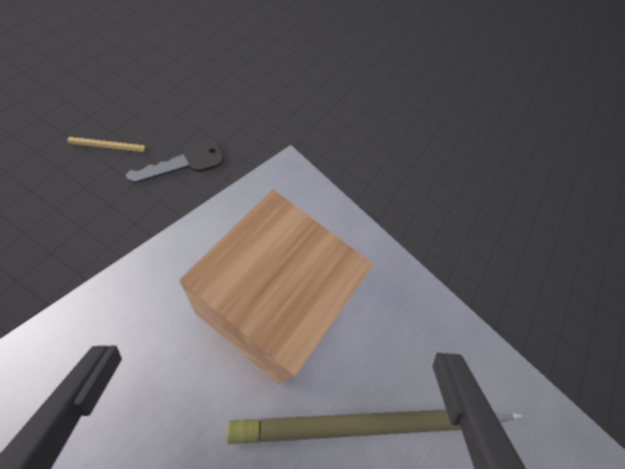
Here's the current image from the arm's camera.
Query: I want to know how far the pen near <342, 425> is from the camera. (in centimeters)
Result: 14.7
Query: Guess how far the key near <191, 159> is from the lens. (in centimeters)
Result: 19.9
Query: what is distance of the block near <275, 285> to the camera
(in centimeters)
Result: 12.5
